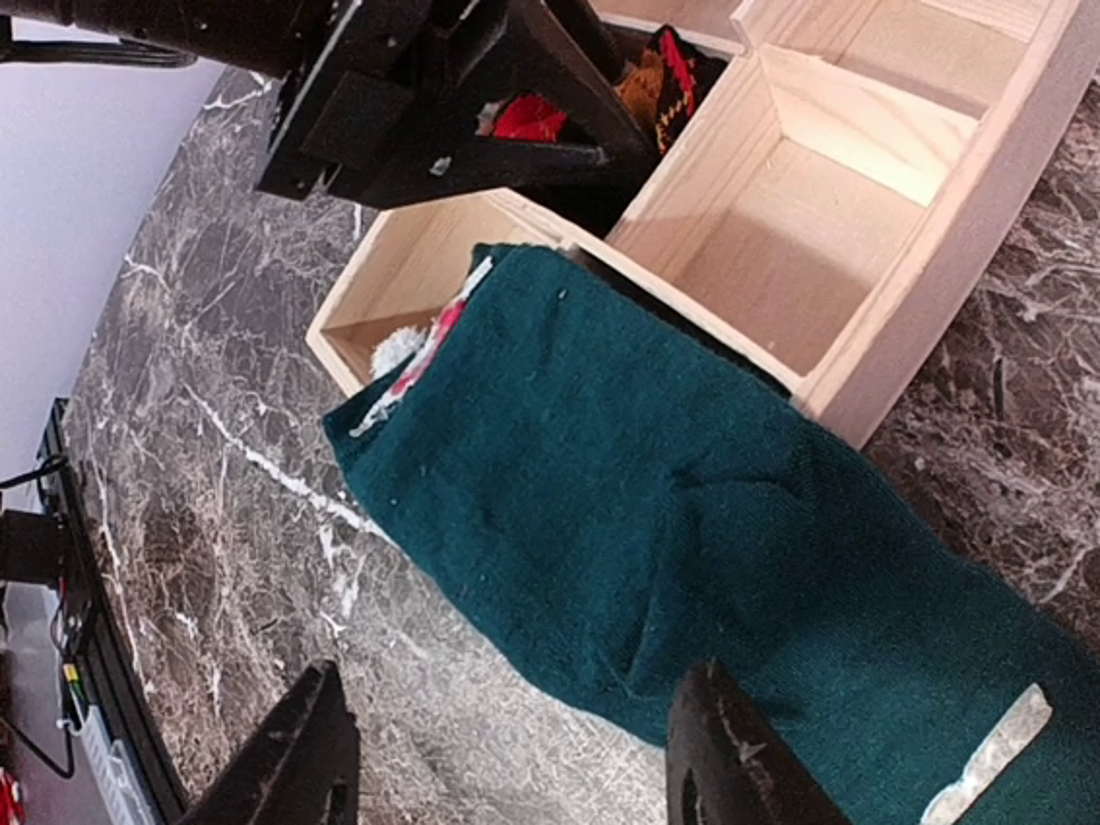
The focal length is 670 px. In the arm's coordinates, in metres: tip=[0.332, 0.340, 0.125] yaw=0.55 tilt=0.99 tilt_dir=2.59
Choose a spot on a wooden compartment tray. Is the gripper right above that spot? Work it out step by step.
Wooden compartment tray: at (866, 150)
Where the gripper would land: (669, 674)
Offset right in the image ≈ 0.056 m
Offset up in the image ≈ 0.136 m
Image right, in the arm's axes = (cos(yaw), sin(yaw)) = (cos(0.55), sin(0.55)) = (0.853, 0.523)
Image up, in the arm's axes = (-sin(yaw), cos(yaw)) = (-0.523, 0.853)
Move = offset right × image right + offset up × image up = 0.056 × (0.853, 0.523) + 0.136 × (-0.523, 0.853) = (-0.023, 0.145) m
Goal = tip + move = (0.332, 0.340) + (-0.023, 0.145) = (0.309, 0.485) m
Length of the move = √((-0.023)² + 0.145²) = 0.147 m
Lined up (within 0.02 m)? 0.147 ≥ 0.02, so no
